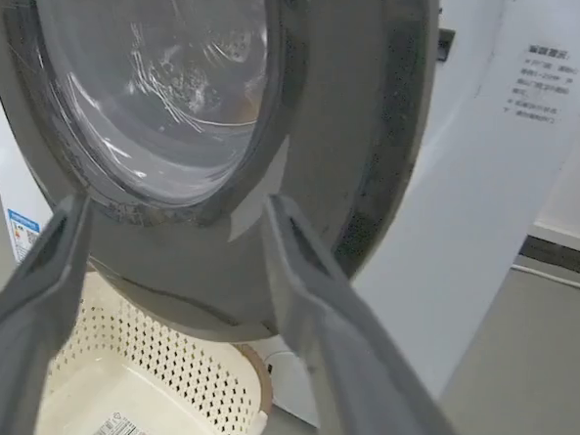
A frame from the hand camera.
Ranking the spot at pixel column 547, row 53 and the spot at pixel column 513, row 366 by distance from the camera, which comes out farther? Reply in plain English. Given the spot at pixel column 547, row 53 and the spot at pixel column 513, row 366, the farther one from the lens is the spot at pixel column 513, row 366.
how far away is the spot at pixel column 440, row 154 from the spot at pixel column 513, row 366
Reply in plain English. The 3D distance between the spot at pixel column 513, row 366 and the spot at pixel column 440, row 154 comes to 20.4 in.
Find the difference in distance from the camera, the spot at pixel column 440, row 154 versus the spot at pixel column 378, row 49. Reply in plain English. The difference in camera distance, the spot at pixel column 440, row 154 minus the spot at pixel column 378, row 49, is 6.7 in.
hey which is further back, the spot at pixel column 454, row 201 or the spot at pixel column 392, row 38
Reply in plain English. Out of the spot at pixel column 454, row 201 and the spot at pixel column 392, row 38, the one further from the camera is the spot at pixel column 454, row 201.
